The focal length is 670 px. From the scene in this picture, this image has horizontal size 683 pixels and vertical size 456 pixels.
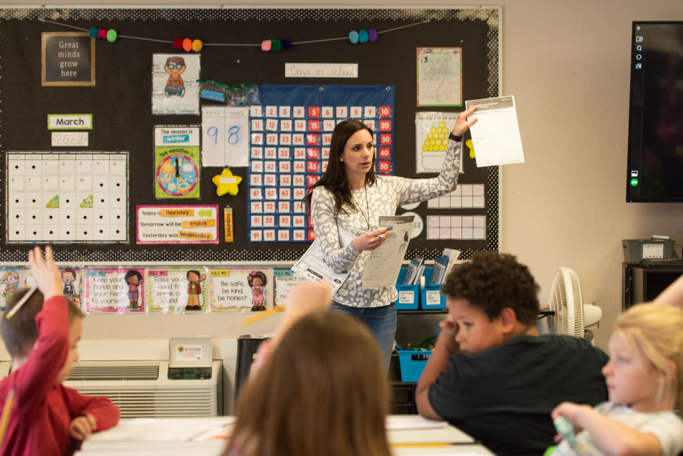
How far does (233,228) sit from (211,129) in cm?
54

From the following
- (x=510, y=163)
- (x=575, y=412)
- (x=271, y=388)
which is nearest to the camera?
(x=271, y=388)

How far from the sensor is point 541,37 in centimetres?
362

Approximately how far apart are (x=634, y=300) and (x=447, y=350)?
2.03m

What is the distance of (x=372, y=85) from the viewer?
11.7ft

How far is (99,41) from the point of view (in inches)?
140

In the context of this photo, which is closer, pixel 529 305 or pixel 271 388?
pixel 271 388

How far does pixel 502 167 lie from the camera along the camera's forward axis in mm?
3601

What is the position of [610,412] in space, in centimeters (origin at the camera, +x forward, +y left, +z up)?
(136, -56, -38)

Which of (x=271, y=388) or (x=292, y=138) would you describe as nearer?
(x=271, y=388)

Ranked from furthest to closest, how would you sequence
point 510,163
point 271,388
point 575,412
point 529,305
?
1. point 510,163
2. point 529,305
3. point 575,412
4. point 271,388

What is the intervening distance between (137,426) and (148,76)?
2.36m

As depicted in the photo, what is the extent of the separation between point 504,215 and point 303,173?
3.67ft

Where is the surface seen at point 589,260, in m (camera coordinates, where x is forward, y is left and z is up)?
(3.64, -1.36, -0.18)

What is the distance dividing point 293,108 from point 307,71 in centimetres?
21

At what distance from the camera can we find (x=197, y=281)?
141 inches

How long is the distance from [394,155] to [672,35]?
1.49 m

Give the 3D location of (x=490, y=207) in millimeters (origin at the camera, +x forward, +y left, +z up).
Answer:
(3599, -806, 109)

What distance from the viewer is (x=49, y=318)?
56.9 inches

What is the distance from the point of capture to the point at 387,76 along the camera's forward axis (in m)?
3.58

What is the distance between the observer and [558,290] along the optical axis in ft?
10.5

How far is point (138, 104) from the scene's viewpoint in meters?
3.56
